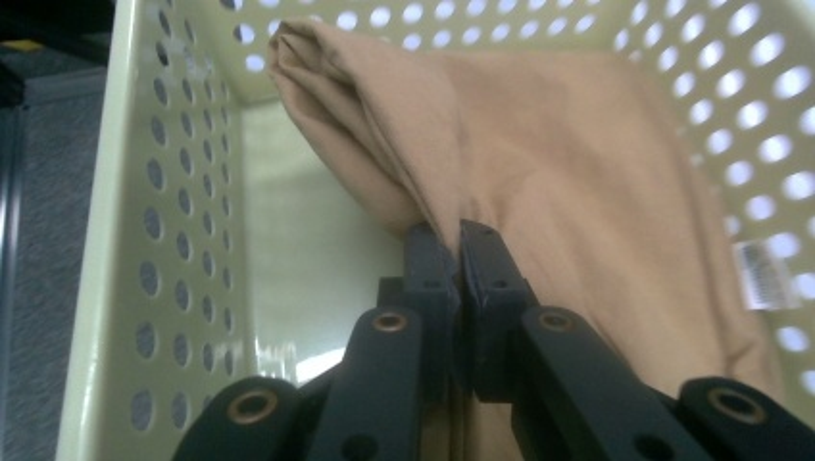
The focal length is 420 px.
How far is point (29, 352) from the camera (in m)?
0.783
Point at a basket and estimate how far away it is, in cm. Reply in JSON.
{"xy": [239, 254], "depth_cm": 16.7}
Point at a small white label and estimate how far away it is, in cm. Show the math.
Position in the image: (767, 292)
Endpoints: (759, 240), (773, 307)
Span in the image = √((773 - 759)² + (307 - 240)²) = 68 px
Physical span ≈ 2.4 cm
Distance = focal length × physical span / span in the image = 420 × 2.4 / 68 = 14.8 cm
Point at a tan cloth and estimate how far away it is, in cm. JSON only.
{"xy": [519, 141], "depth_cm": 17.3}
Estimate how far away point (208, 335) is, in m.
0.126
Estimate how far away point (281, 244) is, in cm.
17.8
